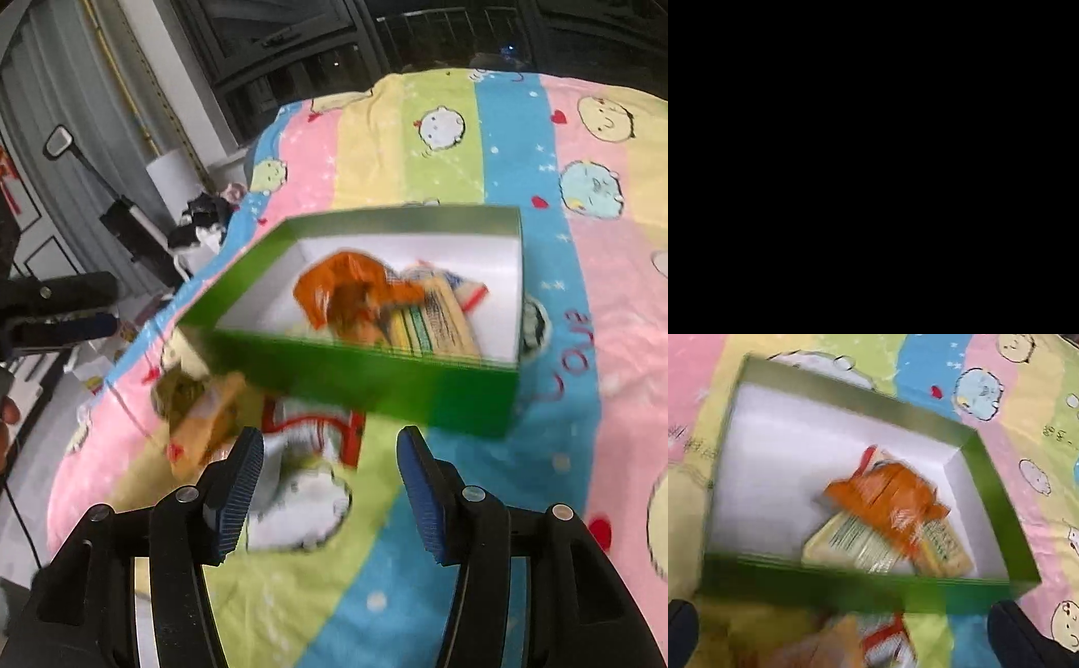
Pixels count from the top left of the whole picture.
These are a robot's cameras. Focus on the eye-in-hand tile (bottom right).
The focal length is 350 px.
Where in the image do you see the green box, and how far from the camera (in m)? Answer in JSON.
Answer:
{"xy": [863, 587], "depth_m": 0.209}

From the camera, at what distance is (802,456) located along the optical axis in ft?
1.072

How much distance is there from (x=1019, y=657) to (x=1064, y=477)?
66.4cm

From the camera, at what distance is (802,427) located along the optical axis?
0.346 m

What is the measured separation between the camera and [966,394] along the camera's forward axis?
56.5 cm

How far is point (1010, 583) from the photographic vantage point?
251mm

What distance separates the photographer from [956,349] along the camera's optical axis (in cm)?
53.0

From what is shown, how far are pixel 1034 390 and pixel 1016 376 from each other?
0.174 ft

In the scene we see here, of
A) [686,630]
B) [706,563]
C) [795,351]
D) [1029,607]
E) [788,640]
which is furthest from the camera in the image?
[795,351]

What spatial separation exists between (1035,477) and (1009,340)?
258 millimetres

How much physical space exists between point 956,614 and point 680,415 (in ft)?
1.035

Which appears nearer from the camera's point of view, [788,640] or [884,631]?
[788,640]

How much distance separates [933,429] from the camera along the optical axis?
377 mm

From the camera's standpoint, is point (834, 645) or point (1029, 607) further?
point (1029, 607)

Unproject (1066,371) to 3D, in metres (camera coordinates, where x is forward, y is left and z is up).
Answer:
(0.620, -0.416, 0.274)

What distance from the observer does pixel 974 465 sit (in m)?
0.384

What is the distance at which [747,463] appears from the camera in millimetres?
288

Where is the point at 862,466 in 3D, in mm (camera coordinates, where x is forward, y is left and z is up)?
(353, 12, 35)
